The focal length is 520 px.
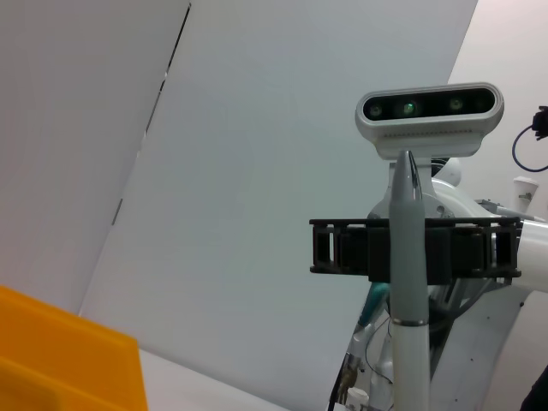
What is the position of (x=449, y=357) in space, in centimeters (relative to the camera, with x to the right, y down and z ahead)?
(66.0, 54.6, 191.7)

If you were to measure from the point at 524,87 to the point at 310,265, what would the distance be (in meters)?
1.927

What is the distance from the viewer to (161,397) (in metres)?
0.661

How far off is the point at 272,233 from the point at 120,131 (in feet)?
0.860

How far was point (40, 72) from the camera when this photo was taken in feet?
1.676

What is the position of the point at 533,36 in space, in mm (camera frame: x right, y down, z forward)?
(1160, -752, 2302)

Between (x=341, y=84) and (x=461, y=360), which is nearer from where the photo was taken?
(x=341, y=84)

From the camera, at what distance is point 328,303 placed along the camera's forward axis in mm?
772

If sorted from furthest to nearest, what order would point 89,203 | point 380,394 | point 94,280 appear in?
point 380,394, point 94,280, point 89,203

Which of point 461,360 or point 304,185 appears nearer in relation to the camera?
point 304,185

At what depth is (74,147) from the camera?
0.622m

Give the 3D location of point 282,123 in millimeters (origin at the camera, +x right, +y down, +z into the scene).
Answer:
(23, -126, 776)

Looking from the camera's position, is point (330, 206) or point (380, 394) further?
point (380, 394)

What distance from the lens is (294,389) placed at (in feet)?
2.545

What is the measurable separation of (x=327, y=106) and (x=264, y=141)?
10.7 centimetres

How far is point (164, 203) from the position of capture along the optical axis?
2.625 ft

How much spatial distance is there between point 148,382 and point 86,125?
342mm

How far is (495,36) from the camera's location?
91.30 inches

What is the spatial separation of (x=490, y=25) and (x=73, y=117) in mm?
2223

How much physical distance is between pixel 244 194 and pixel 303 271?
145 mm

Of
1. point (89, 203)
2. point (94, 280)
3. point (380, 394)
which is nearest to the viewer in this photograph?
point (89, 203)

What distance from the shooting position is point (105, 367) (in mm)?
473

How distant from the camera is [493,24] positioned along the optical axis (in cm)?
232.8
